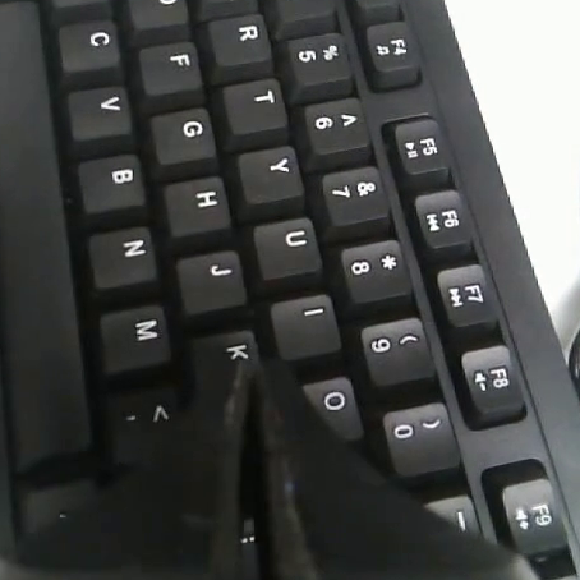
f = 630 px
Should the TCP slide left or right to align with the keyboard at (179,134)?
A. right
B. left
Answer:
B
How far to go forward till I'm level with the keyboard?
A. 2.9 cm
B. 5.8 cm
Answer:
B
